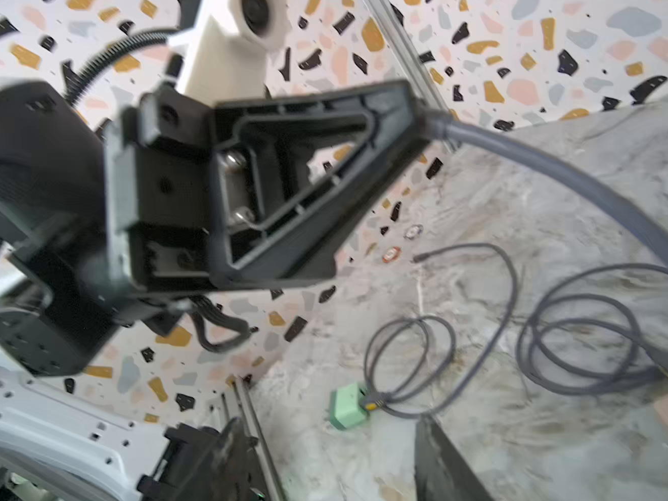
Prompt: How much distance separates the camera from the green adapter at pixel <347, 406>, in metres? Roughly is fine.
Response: 0.42 m

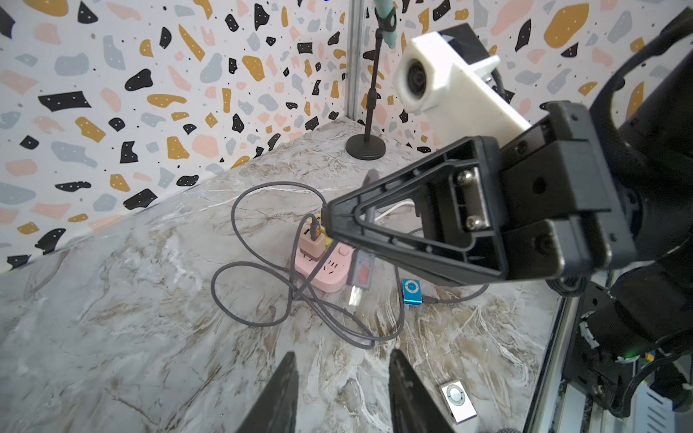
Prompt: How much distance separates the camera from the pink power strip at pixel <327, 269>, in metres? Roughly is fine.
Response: 0.40 m

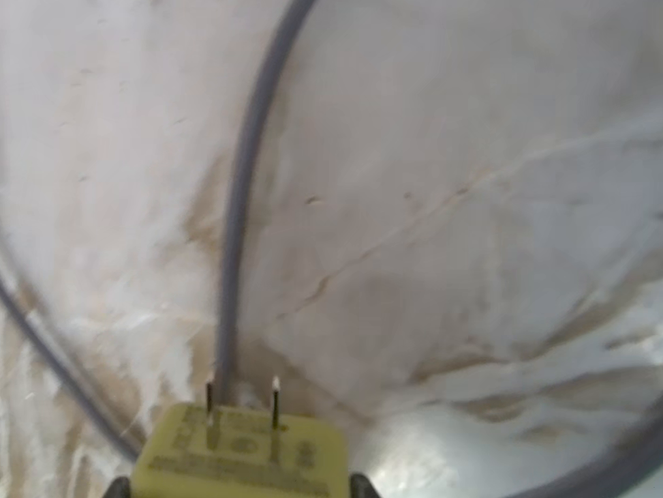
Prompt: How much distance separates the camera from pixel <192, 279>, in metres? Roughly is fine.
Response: 0.13 m

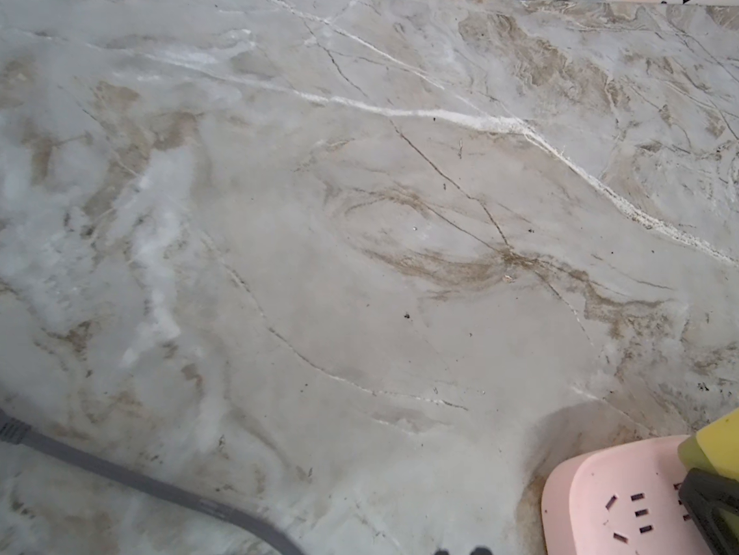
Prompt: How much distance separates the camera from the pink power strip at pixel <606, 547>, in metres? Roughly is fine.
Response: 0.16 m

